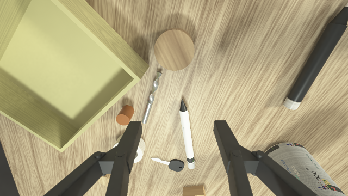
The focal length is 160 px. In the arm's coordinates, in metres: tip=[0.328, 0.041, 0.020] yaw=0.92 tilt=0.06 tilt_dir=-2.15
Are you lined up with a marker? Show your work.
Marker: pixel (187, 134)
Where the gripper would land: (181, 86)
Gap right in the picture ≈ 0.009 m
Gap up in the picture ≈ -0.073 m
Picture right, in the arm's axes = (cos(yaw), sin(yaw)) = (cos(0.92), sin(0.92)) = (0.606, 0.796)
Picture up, in the arm's axes = (-sin(yaw), cos(yaw)) = (-0.796, 0.606)
Move = gap right × picture right + gap up × picture up = 0.009 × (0.606, 0.796) + (-0.073) × (-0.796, 0.606) = (0.064, -0.037) m
Target = tip + move = (0.328, 0.041) + (0.064, -0.037) = (0.392, 0.004) m
Length of the move = √(0.064² + (-0.037)²) = 0.074 m
Lined up (within 0.02 m)? 0.074 ≥ 0.02, so no
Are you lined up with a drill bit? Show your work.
Drill bit: pixel (151, 98)
Where the gripper would land: (181, 86)
Gap right in the picture ≈ -0.040 m
Gap up in the picture ≈ -0.017 m
Picture right, in the arm's axes = (cos(yaw), sin(yaw)) = (cos(0.92), sin(0.92)) = (0.606, 0.796)
Picture up, in the arm's axes = (-sin(yaw), cos(yaw)) = (-0.796, 0.606)
Move = gap right × picture right + gap up × picture up = -0.040 × (0.606, 0.796) + (-0.017) × (-0.796, 0.606) = (-0.011, -0.042) m
Target = tip + move = (0.328, 0.041) + (-0.011, -0.042) = (0.317, -0.001) m
Length of the move = √((-0.011)² + (-0.042)²) = 0.043 m
Lined up (within 0.02 m)? 0.043 ≥ 0.02, so no
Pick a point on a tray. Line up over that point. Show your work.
Tray: pixel (61, 67)
Where the gripper would land: (181, 86)
Gap right in the picture ≈ -0.157 m
Gap up in the picture ≈ 0.026 m
Picture right, in the arm's axes = (cos(yaw), sin(yaw)) = (cos(0.92), sin(0.92)) = (0.606, 0.796)
Picture up, in the arm's axes = (-sin(yaw), cos(yaw)) = (-0.796, 0.606)
Move = gap right × picture right + gap up × picture up = -0.157 × (0.606, 0.796) + 0.026 × (-0.796, 0.606) = (-0.116, -0.109) m
Target = tip + move = (0.328, 0.041) + (-0.116, -0.109) = (0.212, -0.068) m
Length of the move = √((-0.116)² + (-0.109)²) = 0.159 m
Lined up before moving (within 0.02 m)? 0.159 ≥ 0.02, so no
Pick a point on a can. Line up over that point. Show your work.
Can: pixel (304, 168)
Where the gripper would land: (181, 86)
Gap right in the picture ≈ 0.155 m
Gap up in the picture ≈ -0.089 m
Picture right, in the arm's axes = (cos(yaw), sin(yaw)) = (cos(0.92), sin(0.92)) = (0.606, 0.796)
Picture up, in the arm's axes = (-sin(yaw), cos(yaw)) = (-0.796, 0.606)
Move = gap right × picture right + gap up × picture up = 0.155 × (0.606, 0.796) + (-0.089) × (-0.796, 0.606) = (0.165, 0.069) m
Target = tip + move = (0.328, 0.041) + (0.165, 0.069) = (0.493, 0.110) m
Length of the move = √(0.165² + 0.069²) = 0.179 m
Lined up before moving (within 0.02 m)? 0.179 ≥ 0.02, so no
